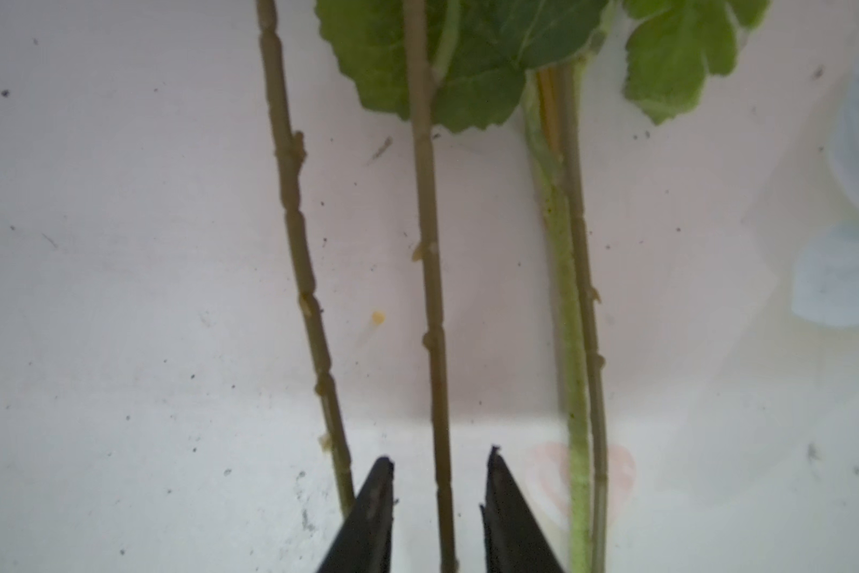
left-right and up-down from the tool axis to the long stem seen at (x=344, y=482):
left by 3.2cm; down by 2.8cm
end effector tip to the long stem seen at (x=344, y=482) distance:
4.6cm
